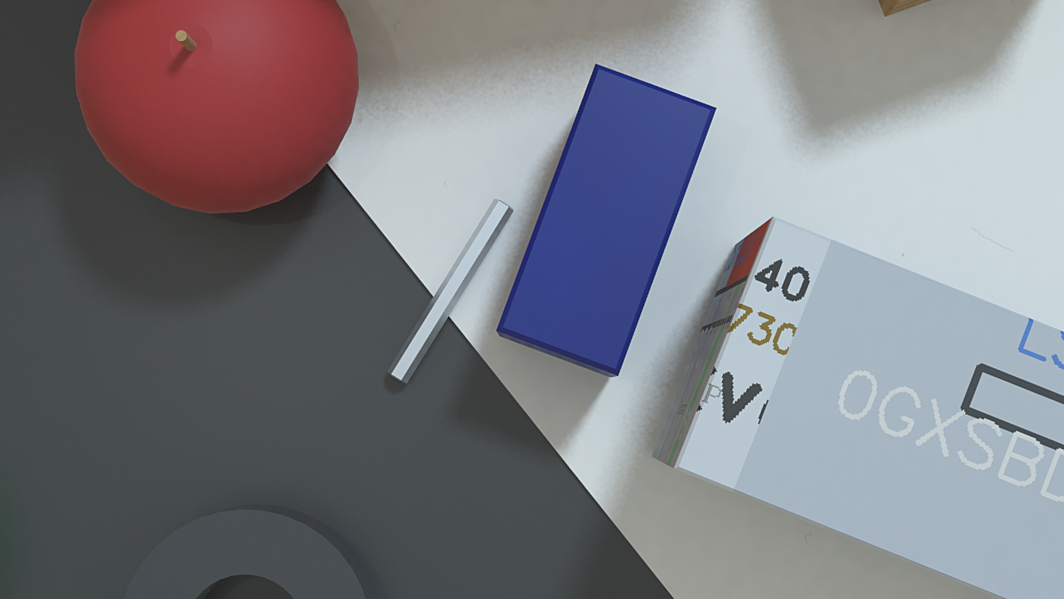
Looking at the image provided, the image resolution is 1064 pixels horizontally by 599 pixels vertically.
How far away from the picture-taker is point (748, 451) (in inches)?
13.94

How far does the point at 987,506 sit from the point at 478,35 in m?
0.183

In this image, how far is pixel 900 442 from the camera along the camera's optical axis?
0.354 m

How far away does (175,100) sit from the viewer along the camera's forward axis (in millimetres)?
367

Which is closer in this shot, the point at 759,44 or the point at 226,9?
the point at 226,9

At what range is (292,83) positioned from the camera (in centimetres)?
37.3

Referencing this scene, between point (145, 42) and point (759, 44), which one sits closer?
point (145, 42)

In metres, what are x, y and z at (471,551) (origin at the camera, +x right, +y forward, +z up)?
(-0.016, 0.424, -0.068)

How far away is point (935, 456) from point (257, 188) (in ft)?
0.564

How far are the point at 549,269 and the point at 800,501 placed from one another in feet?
0.273

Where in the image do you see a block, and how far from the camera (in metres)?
(606, 221), 0.387 metres

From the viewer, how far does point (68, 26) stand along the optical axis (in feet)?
1.421

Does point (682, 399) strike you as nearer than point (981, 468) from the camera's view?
No

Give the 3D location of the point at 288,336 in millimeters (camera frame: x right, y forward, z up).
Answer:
(-66, 428, -10)

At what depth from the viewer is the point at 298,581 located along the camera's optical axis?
40.5 centimetres

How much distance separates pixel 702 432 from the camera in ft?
1.163

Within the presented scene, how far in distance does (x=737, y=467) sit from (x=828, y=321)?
0.126 ft

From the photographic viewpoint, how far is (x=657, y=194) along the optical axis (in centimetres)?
38.7
